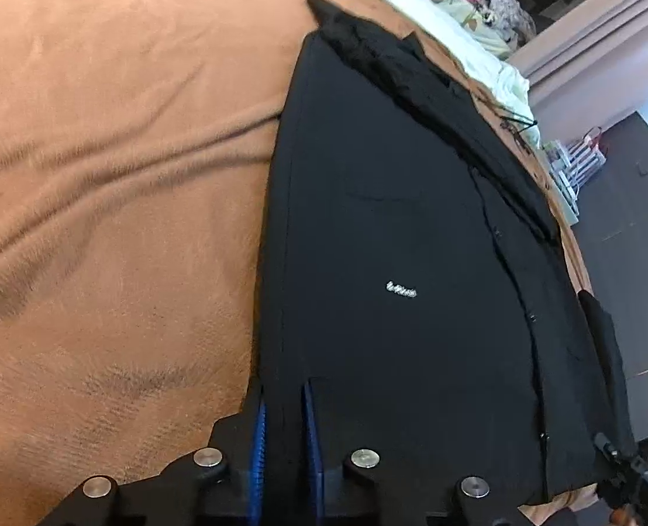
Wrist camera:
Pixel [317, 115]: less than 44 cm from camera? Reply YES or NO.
YES
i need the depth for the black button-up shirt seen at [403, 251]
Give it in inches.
I'd estimate 8.4 in.
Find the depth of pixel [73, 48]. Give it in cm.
Roughly 13.0 cm.
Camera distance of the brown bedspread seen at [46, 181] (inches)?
3.9 in or so.
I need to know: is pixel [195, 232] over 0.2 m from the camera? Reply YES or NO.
NO
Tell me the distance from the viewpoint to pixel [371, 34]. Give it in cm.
38.6 cm from the camera.
